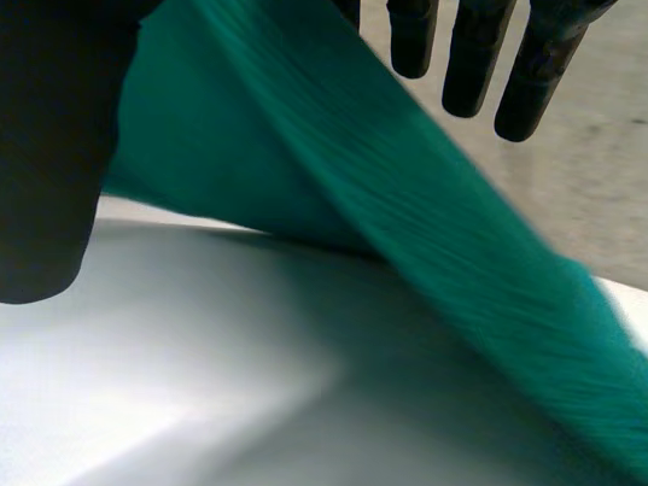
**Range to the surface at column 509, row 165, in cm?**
It's about 56.4 cm away.

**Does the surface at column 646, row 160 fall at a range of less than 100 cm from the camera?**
Yes.

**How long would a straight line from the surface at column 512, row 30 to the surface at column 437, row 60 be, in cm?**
~9.0 cm

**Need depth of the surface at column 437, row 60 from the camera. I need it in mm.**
Close to 590 mm.

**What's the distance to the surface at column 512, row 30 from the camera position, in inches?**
It's roughly 21.3 in from the lens.

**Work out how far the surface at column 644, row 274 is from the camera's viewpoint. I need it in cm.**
Roughly 50.6 cm.

